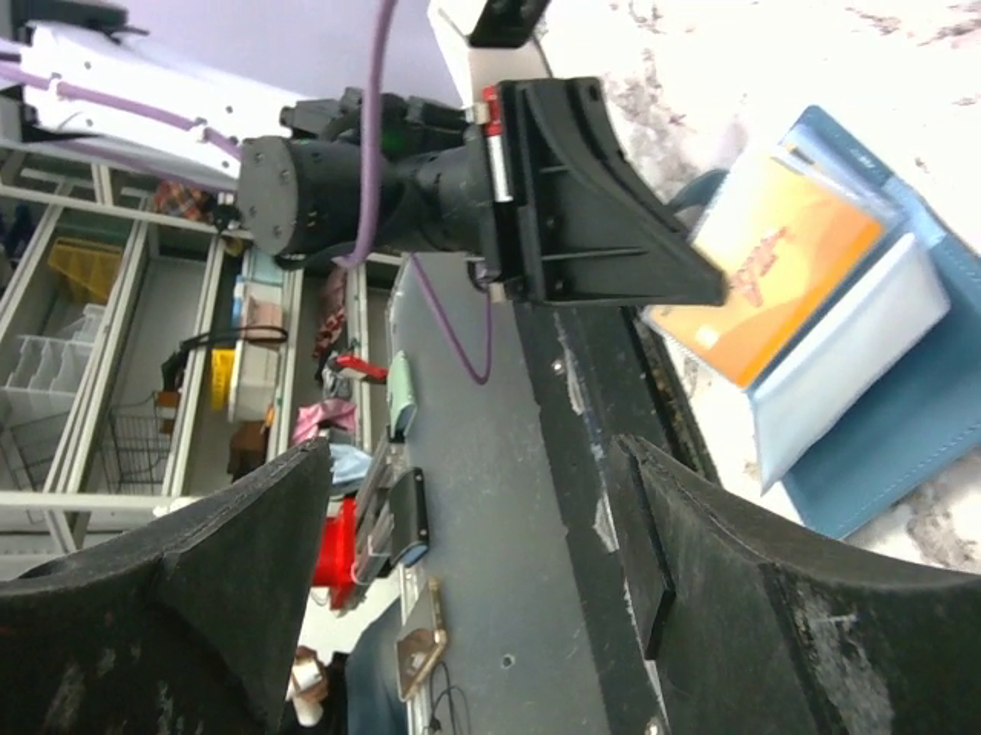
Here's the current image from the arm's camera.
> how much further does the gripper need to advance to be level with the pale orange card located at x=785, y=236
Answer in cm. Roughly is fine.
10 centimetres
> I'm aiming for the pale orange card located at x=785, y=236: left or right from here?
right
